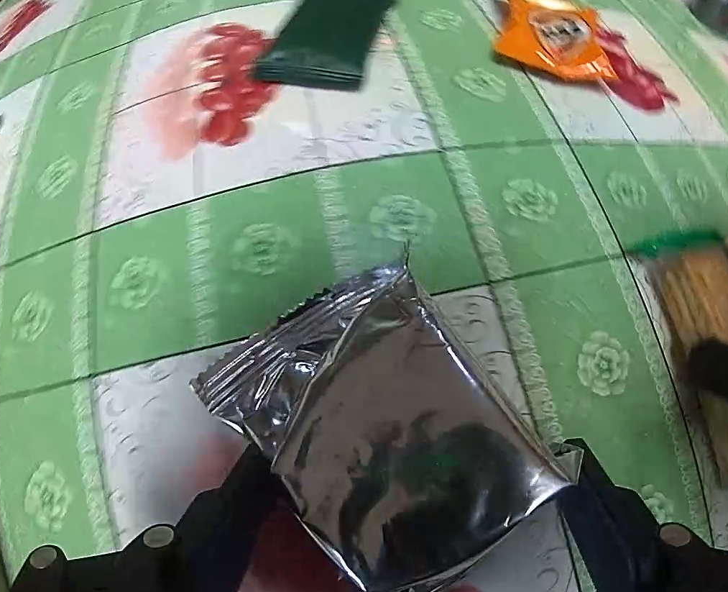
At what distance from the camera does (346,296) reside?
0.113 m

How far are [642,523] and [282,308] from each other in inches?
4.58

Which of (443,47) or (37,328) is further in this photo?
(443,47)

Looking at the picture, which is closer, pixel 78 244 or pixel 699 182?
pixel 78 244

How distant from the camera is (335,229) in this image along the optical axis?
0.495ft

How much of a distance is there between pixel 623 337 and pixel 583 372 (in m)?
0.023

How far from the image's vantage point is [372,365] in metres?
0.104

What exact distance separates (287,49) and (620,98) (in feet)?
0.559

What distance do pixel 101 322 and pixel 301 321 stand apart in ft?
0.265

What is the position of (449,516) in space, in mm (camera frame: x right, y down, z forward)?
(18, 49, 89)

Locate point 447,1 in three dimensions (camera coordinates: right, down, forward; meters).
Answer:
(0.043, -0.174, 0.216)

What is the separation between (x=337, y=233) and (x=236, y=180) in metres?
0.046

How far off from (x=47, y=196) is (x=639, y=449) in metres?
0.258

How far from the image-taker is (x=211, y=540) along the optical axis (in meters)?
0.073

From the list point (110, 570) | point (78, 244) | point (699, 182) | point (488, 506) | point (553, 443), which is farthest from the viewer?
point (699, 182)

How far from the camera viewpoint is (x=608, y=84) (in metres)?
0.196

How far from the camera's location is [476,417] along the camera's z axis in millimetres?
95

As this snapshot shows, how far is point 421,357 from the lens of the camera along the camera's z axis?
102 mm

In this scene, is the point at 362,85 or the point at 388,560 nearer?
the point at 388,560

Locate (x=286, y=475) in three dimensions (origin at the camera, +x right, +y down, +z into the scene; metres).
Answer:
(-0.019, 0.042, 0.099)

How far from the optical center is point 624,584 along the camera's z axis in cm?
5.8

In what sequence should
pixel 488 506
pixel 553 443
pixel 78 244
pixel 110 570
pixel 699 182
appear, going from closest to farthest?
1. pixel 110 570
2. pixel 488 506
3. pixel 553 443
4. pixel 78 244
5. pixel 699 182

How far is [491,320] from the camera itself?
0.460 ft
